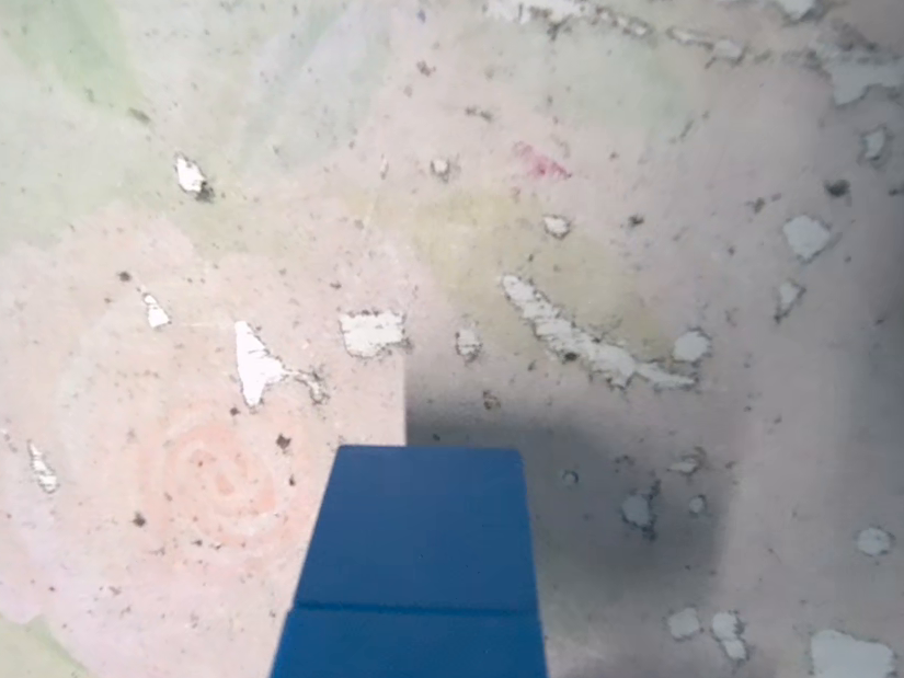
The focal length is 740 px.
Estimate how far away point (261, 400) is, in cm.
14.6
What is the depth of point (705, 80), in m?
0.118
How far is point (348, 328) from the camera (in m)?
0.139
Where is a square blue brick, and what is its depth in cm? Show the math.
Location: (374, 535)
Edge pixels: (317, 522), (530, 535)
Size in the image = sqrt((530 - 317)^2 + (535 - 522)^2) = 213 px
True size ≈ 3.2 cm
Depth = focal length * true size / size in the image = 740 * 3.2 / 213 = 11.1 cm
